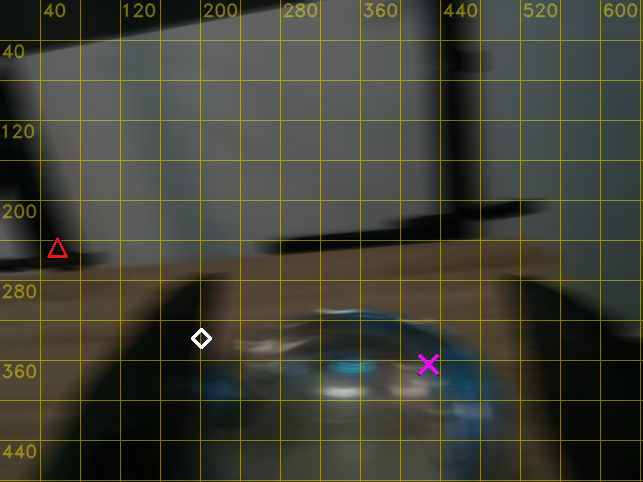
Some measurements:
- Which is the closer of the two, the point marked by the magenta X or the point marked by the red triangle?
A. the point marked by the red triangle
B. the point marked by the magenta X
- B
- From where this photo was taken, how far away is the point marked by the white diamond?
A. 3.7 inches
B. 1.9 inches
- A
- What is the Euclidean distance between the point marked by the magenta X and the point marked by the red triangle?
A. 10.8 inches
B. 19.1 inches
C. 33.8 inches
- C
